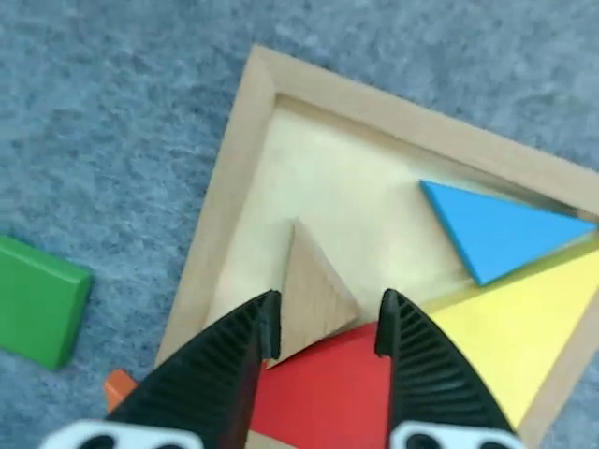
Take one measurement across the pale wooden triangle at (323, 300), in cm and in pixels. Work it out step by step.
Physical size ≈ 2.4 cm
Endpoints: (282, 293), (359, 307)
Apparent size = √((359 - 282)² + (307 - 293)²) = 78 px
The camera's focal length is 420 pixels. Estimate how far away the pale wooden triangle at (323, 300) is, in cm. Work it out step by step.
Depth = focal length · physical size / apparent size = 420 · 2.4 / 78 = 12.9 cm
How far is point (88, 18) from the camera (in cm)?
12.3
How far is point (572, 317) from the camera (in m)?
0.116
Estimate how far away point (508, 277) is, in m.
0.119
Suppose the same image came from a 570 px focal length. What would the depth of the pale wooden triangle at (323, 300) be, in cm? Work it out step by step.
Depth = focal length · physical size / apparent size = 570 · 2.4 / 78 = 17.5 cm
